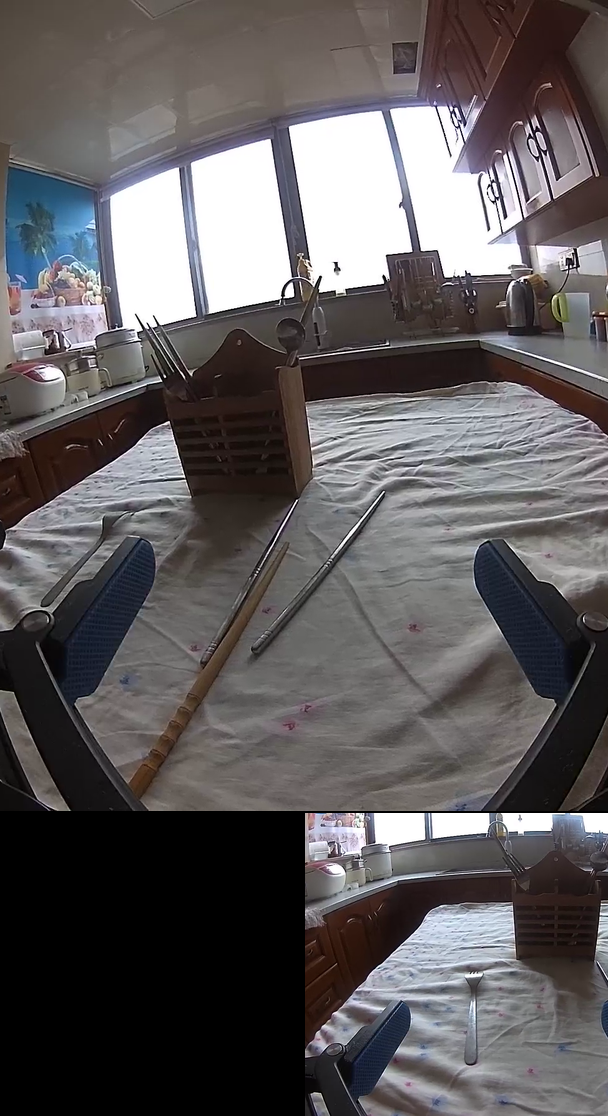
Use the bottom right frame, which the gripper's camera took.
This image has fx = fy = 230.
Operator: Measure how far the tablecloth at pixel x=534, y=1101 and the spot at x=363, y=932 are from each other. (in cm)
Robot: 123.9 centimeters
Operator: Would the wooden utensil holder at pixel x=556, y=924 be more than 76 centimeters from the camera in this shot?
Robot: no
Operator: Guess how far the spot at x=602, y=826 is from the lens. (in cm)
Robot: 152.7 centimeters
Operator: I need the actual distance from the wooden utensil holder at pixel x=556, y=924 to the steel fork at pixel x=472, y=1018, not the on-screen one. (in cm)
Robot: 20.5 centimeters
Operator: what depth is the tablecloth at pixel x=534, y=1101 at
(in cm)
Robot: 16.3 centimeters
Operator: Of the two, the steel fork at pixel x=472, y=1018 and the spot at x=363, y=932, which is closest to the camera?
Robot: the steel fork at pixel x=472, y=1018
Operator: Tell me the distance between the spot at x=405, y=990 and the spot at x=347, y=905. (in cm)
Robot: 92.2 centimeters
